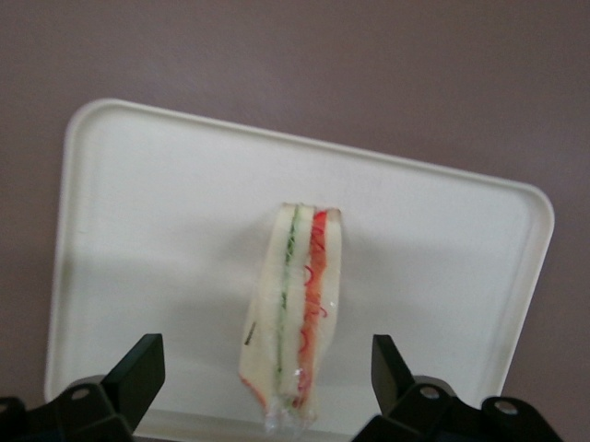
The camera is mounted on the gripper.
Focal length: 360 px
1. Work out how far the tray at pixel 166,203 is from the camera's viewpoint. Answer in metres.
0.273
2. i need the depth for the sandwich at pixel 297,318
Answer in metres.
0.245
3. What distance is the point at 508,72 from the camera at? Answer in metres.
0.271
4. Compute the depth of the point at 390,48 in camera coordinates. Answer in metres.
0.264
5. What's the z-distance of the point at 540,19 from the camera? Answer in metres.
0.267
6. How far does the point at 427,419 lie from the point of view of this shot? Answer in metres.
0.093
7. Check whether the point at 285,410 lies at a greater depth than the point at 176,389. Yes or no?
no
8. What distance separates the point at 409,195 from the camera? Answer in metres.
0.282
